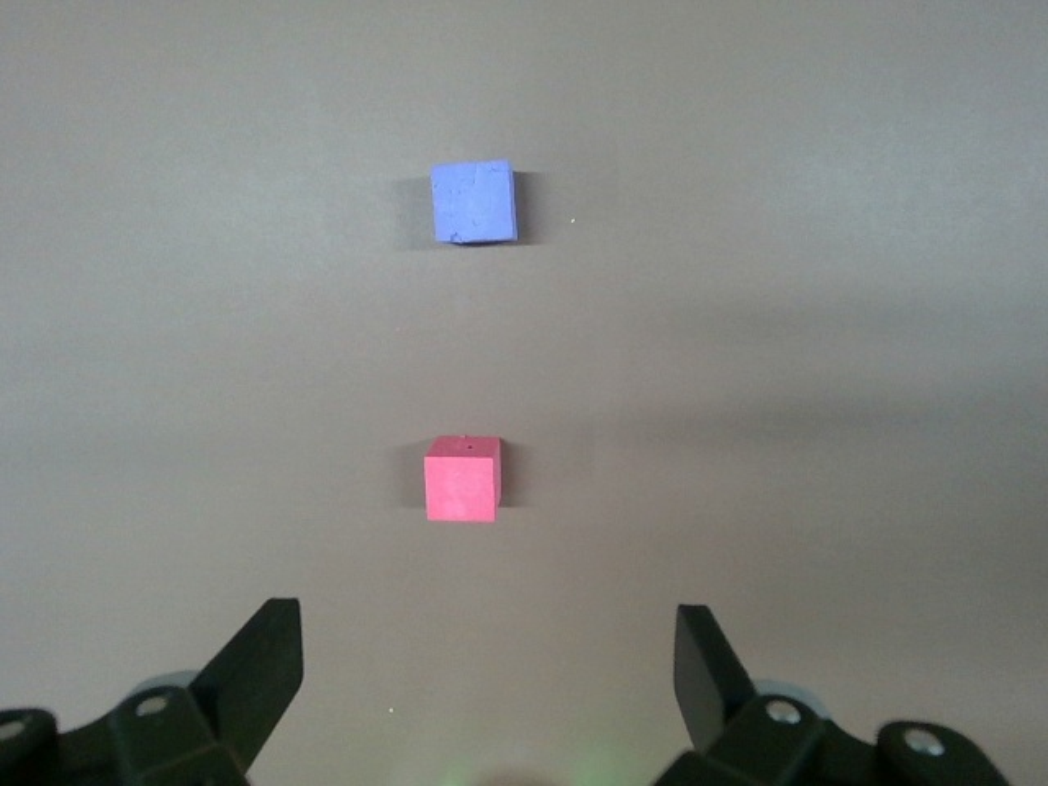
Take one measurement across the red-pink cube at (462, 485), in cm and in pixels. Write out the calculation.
True span ≈ 7.8 cm
Endpoints: (462, 436), (462, 521)
Span in the image = 521 - 436 = 85 px
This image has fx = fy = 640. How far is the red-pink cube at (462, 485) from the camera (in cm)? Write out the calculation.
Distance = focal length * true span / span in the image = 640 * 7.8 / 85 = 58.7 cm
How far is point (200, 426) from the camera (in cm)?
60.7
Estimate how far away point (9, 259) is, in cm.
57.6
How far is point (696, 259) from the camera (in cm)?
55.1
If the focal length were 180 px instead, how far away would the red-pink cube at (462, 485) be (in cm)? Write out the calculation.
Distance = focal length * true span / span in the image = 180 * 7.8 / 85 = 16.5 cm
